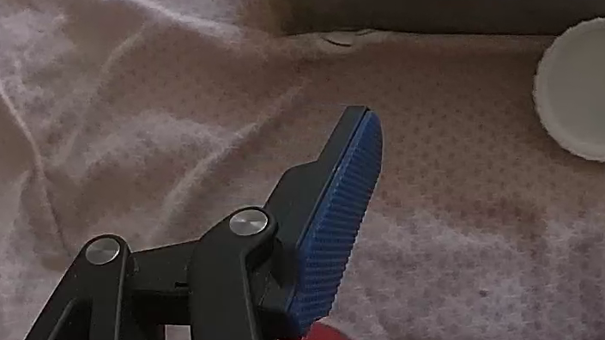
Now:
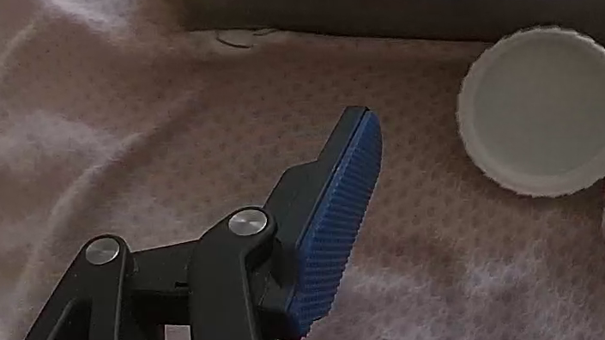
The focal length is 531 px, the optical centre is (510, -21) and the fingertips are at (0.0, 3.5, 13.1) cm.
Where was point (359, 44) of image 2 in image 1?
[445, 40]
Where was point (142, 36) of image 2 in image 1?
[252, 40]
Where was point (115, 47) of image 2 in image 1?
[228, 50]
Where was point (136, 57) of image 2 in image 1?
[248, 58]
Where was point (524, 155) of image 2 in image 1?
[592, 127]
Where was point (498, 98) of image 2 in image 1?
[568, 79]
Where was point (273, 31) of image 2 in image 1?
[372, 31]
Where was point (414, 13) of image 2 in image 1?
[491, 12]
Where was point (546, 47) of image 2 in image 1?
out of view
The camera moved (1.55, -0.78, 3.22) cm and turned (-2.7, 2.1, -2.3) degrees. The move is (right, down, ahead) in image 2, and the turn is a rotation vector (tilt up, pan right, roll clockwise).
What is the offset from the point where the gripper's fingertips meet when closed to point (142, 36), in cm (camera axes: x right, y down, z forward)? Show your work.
Match in image 1: (252, 40)
Lens distortion: too large to triangulate
Depth by eye ≈ 13.2 cm
Right of the camera ≈ -11.1 cm
Down from the camera ≈ 1.7 cm
Offset = (right, down, depth) − fingertips = (-11.1, 1.7, 13.2) − (0.0, 3.5, 13.1) = (-11.1, -1.8, 0.1) cm
Would closing now pinch that exact spot? no
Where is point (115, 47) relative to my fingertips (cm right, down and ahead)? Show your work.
Match in image 1: (228, 50)
Lens distortion: too large to triangulate
Depth by eye ≈ 12.7 cm
Right of the camera ≈ -11.9 cm
Down from the camera ≈ 2.0 cm
Offset = (right, down, depth) − fingertips = (-11.9, 2.0, 12.7) − (0.0, 3.5, 13.1) = (-11.9, -1.5, -0.4) cm
Would closing now pinch that exact spot? no
